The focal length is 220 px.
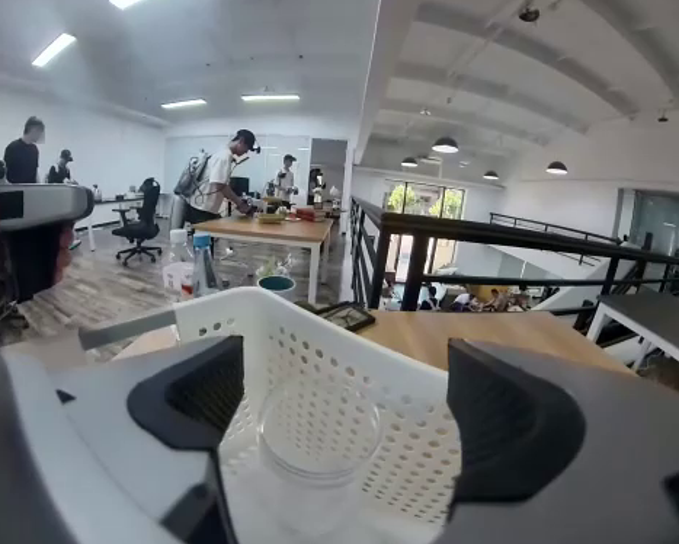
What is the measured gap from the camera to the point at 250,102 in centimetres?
423.7

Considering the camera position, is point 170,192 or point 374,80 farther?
point 170,192

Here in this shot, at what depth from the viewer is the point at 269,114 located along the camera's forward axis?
439.8 centimetres

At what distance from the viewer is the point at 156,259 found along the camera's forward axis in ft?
9.459

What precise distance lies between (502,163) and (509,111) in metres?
2.300

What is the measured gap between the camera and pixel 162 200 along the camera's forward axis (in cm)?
553.2

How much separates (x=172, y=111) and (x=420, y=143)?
741.6 cm

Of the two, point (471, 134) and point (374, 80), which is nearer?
point (374, 80)

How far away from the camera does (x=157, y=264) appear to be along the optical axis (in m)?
2.760

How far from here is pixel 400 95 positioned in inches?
152.85

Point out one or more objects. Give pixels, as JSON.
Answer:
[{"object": "clear plastic cup", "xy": [316, 437]}, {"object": "teal cup", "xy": [276, 285]}]

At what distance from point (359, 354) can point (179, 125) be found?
758.4 centimetres

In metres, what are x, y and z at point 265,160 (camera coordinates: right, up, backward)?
(-1.889, 2.753, -4.947)

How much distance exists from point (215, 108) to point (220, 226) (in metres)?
5.264

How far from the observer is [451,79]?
297.3 centimetres

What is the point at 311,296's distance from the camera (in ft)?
5.144

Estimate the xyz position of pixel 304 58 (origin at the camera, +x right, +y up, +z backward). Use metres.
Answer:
(-0.680, 3.969, -2.993)

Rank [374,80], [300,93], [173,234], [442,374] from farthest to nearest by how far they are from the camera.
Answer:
1. [300,93]
2. [374,80]
3. [173,234]
4. [442,374]
